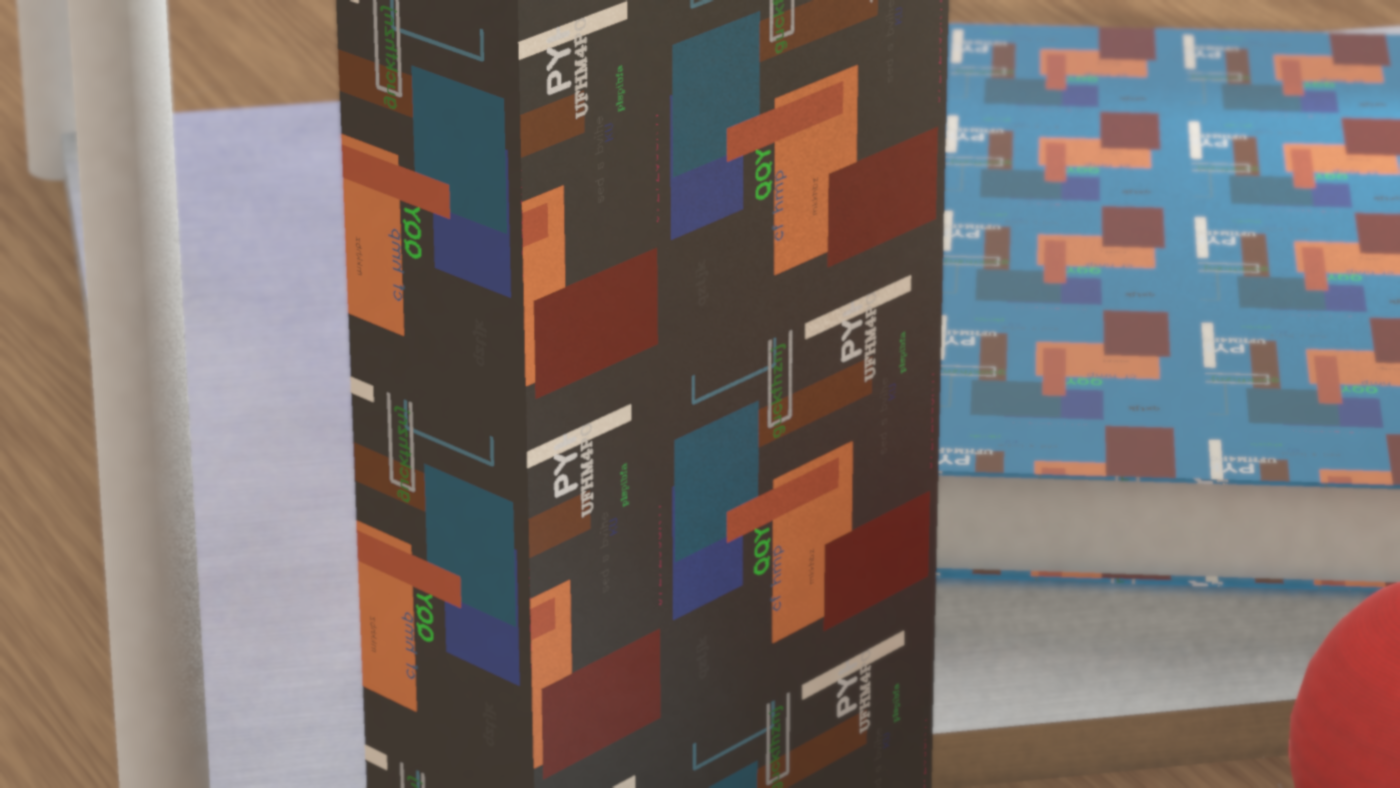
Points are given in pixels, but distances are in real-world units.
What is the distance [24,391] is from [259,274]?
0.06 m

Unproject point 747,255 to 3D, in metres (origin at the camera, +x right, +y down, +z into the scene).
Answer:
(0.007, -0.020, 0.671)

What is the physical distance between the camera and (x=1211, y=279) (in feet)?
2.97

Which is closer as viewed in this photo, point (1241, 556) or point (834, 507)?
point (834, 507)

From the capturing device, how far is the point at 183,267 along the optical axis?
3.172 ft

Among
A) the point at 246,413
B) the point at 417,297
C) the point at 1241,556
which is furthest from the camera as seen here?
the point at 246,413

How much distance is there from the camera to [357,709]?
0.80 m

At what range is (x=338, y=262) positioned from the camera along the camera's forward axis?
96.9 cm

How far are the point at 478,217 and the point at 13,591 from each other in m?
0.25

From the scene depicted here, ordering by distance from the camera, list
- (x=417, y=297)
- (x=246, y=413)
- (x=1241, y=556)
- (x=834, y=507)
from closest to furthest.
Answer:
(x=417, y=297), (x=834, y=507), (x=1241, y=556), (x=246, y=413)

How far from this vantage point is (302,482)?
0.88m

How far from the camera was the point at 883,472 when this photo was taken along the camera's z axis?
712mm

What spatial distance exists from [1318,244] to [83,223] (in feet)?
0.99

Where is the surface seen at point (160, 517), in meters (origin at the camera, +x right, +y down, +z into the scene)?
(-0.087, 0.020, 0.736)

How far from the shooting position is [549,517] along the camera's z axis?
655 mm

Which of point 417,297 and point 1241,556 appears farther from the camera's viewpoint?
point 1241,556

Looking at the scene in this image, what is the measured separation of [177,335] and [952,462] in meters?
0.17

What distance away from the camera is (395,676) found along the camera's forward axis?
0.69 meters

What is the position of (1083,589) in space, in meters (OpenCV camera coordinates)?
(0.070, 0.036, 0.836)

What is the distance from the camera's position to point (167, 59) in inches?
27.87

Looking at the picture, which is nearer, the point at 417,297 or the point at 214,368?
the point at 417,297

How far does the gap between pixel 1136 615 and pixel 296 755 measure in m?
0.16

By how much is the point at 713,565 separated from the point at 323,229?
315 mm
